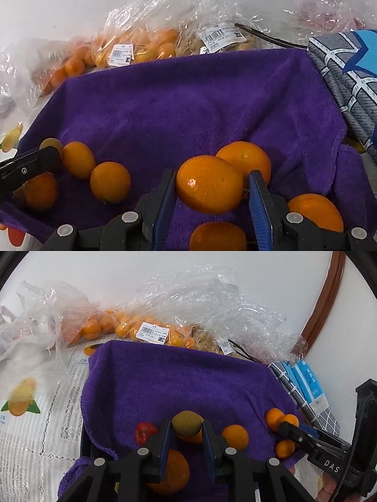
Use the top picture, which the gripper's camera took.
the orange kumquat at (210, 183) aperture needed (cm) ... 3
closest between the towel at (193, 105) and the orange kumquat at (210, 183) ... orange kumquat
